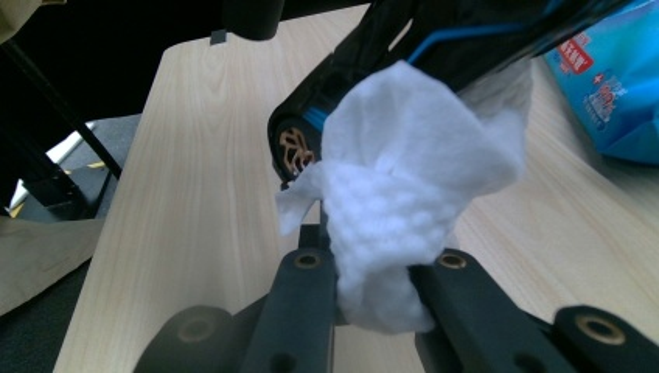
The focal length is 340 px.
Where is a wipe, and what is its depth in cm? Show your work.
Position in the image: (425, 146)
Edge pixels: (325, 126), (465, 207)
Size in the image = √((465 - 325)² + (207 - 126)²) = 162 px
Real size ≈ 3.4 cm
Depth = focal length × real size / size in the image = 340 × 3.4 / 162 = 7.1 cm
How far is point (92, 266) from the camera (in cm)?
19.3
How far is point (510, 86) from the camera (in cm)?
6.8
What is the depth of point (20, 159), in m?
1.13
